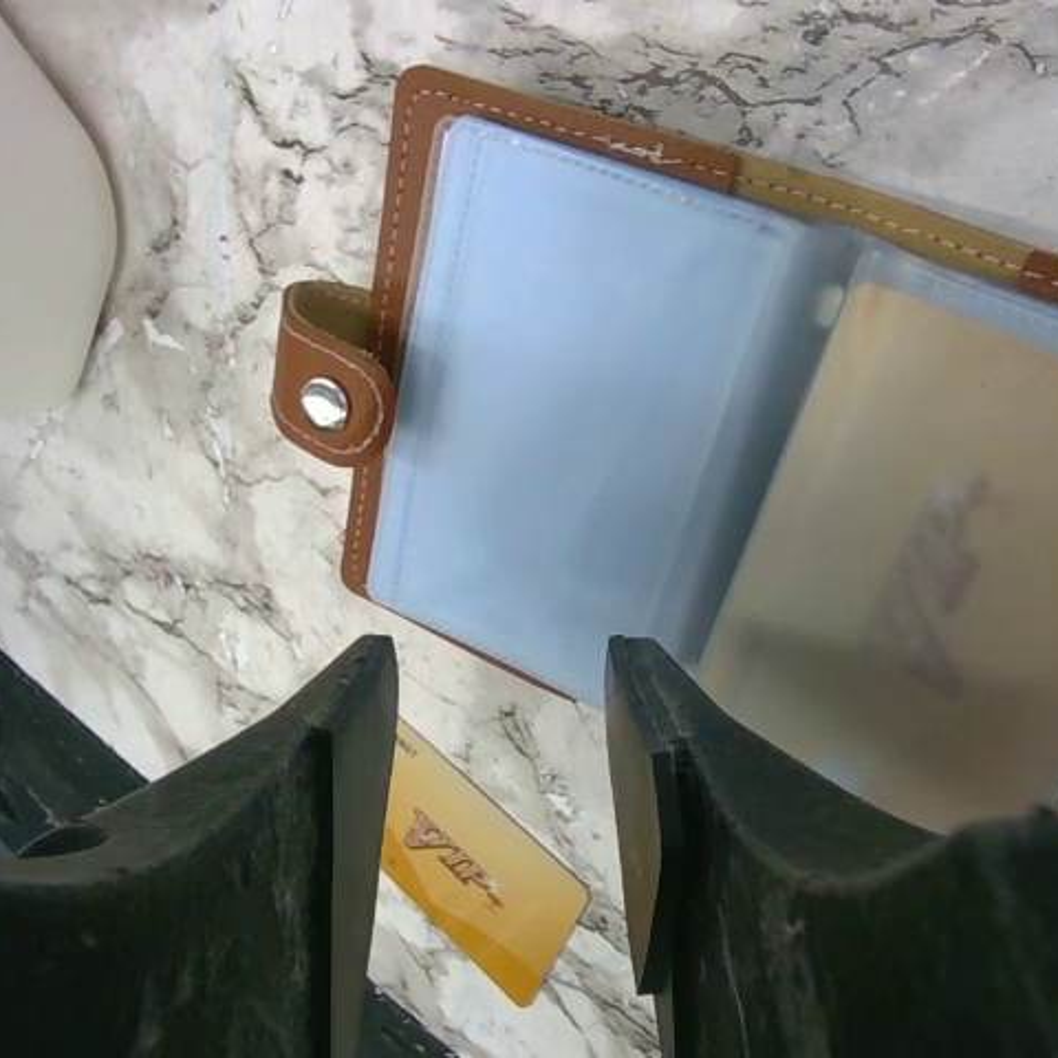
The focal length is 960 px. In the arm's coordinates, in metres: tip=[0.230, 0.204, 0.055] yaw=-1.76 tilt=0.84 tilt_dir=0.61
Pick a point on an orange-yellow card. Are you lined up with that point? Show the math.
Orange-yellow card: at (483, 880)
Going straight down, the gripper lands at: (603, 599)
Offset right in the image ≈ -0.048 m
Offset up in the image ≈ -0.095 m
Image right, in the arm's axes = (cos(yaw), sin(yaw)) = (cos(-1.76), sin(-1.76)) = (-0.188, -0.982)
Image up, in the arm's axes = (-sin(yaw), cos(yaw)) = (0.982, -0.188)
Move = offset right · image right + offset up · image up = -0.048 · (-0.188, -0.982) + (-0.095) · (0.982, -0.188) = (-0.084, 0.065) m
Target = tip + move = (0.230, 0.204) + (-0.084, 0.065) = (0.146, 0.269) m
Distance to move = √((-0.084)² + 0.065²) = 0.106 m
Lined up (within 0.02 m)? 0.106 ≥ 0.02, so no
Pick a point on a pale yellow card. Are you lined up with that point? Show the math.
Pale yellow card: at (1023, 512)
Going straight down, the gripper lands at: (603, 599)
Offset right in the image ≈ 0.064 m
Offset up in the image ≈ 0.027 m
Image right, in the arm's axes = (cos(yaw), sin(yaw)) = (cos(-1.76), sin(-1.76)) = (-0.188, -0.982)
Image up, in the arm's axes = (-sin(yaw), cos(yaw)) = (0.982, -0.188)
Move = offset right · image right + offset up · image up = 0.064 · (-0.188, -0.982) + 0.027 · (0.982, -0.188) = (0.014, -0.068) m
Target = tip + move = (0.230, 0.204) + (0.014, -0.068) = (0.244, 0.136) m
Distance to move = √(0.014² + (-0.068)²) = 0.069 m
Lined up (within 0.02 m)? 0.069 ≥ 0.02, so no
